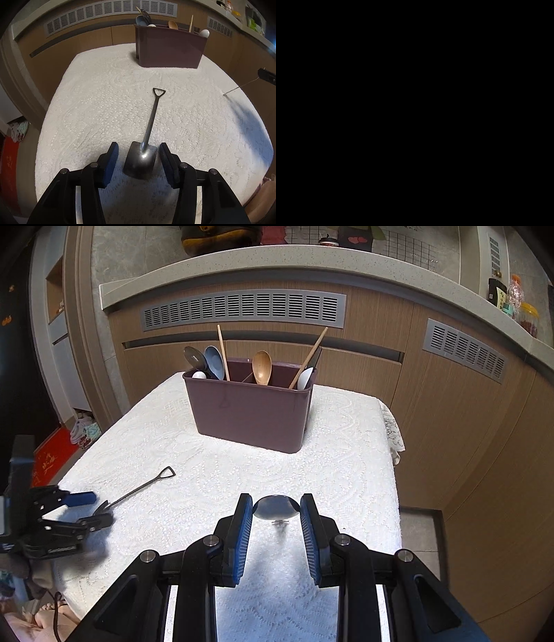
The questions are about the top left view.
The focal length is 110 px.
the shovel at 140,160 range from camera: 11.1 centimetres
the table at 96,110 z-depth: 16.1 centimetres
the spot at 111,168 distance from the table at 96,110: 10.2 centimetres
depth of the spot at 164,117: 15.4 centimetres
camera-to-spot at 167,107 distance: 16.5 centimetres
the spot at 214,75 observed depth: 24.6 centimetres
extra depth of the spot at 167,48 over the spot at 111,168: 11.3 centimetres
